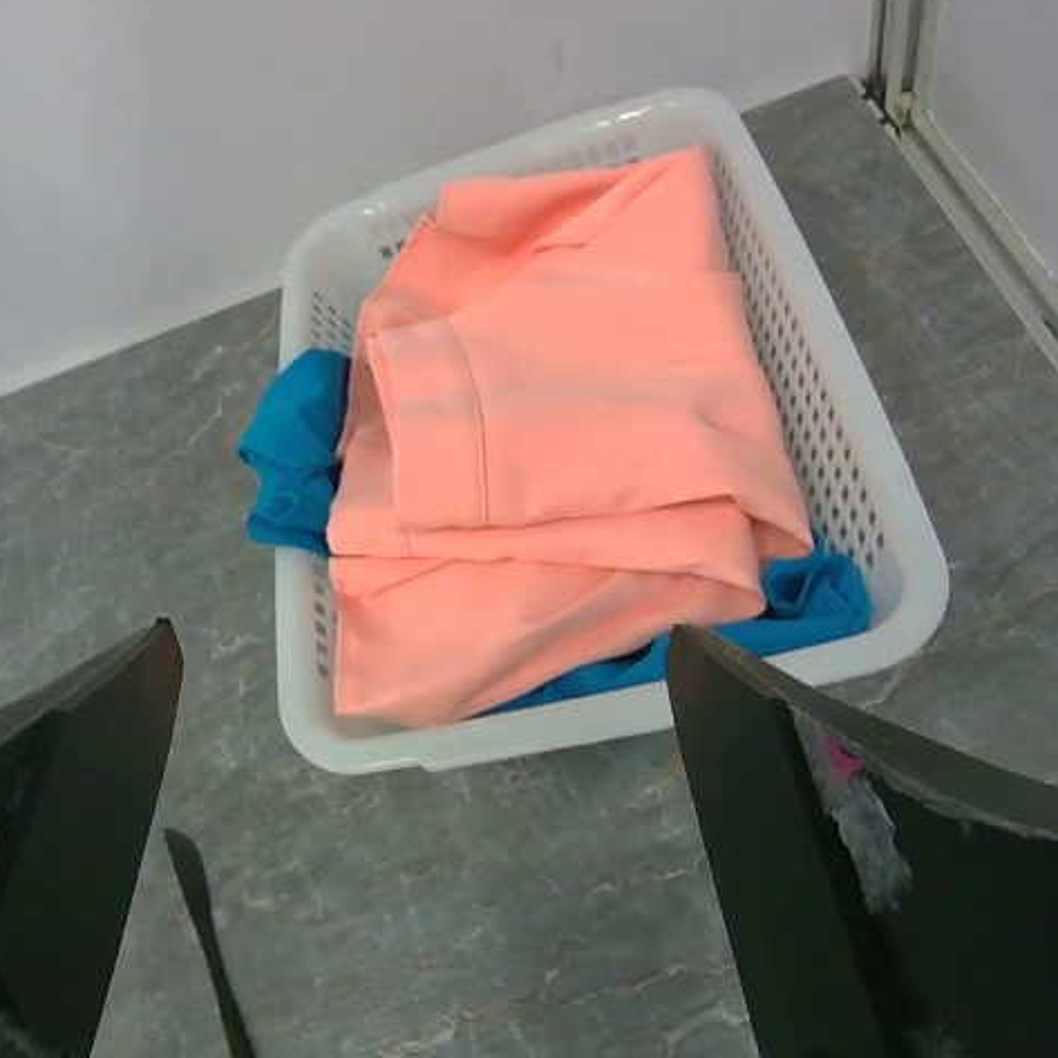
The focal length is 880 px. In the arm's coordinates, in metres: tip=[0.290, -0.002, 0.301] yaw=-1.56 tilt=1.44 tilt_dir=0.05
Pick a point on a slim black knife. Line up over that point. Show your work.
Slim black knife: pixel (184, 855)
Spot straight below the gripper: (659, 906)
Error right in the image ~ -0.246 m
Error up in the image ~ 0.041 m
Image right, in the arm's axes = (cos(yaw), sin(yaw)) = (cos(-1.56), sin(-1.56)) = (0.011, -1.000)
Image up, in the arm's axes = (-sin(yaw), cos(yaw)) = (1.000, 0.011)
Move = error right * image right + error up * image up = -0.246 * (0.011, -1.000) + 0.041 * (1.000, 0.011) = (0.038, 0.246) m
New position = tip + move = (0.290, -0.002) + (0.038, 0.246) = (0.328, 0.244) m
Distance to move = sqrt(0.038**2 + 0.246**2) = 0.249 m
Lined up before moving (within 0.02 m)? 0.249 >= 0.02, so no
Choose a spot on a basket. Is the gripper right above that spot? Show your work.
Basket: pixel (866, 504)
Spot straight below the gripper: (659, 906)
Error right in the image ~ 0.111 m
Error up in the image ~ 0.125 m
Image right, in the arm's axes = (cos(yaw), sin(yaw)) = (cos(-1.56), sin(-1.56)) = (0.011, -1.000)
Image up, in the arm's axes = (-sin(yaw), cos(yaw)) = (1.000, 0.011)
Move = error right * image right + error up * image up = 0.111 * (0.011, -1.000) + 0.125 * (1.000, 0.011) = (0.126, -0.110) m
New position = tip + move = (0.290, -0.002) + (0.126, -0.110) = (0.416, -0.112) m
Distance to move = sqrt(0.126**2 + (-0.110)**2) = 0.167 m
Lined up (within 0.02 m)? 0.167 >= 0.02, so no
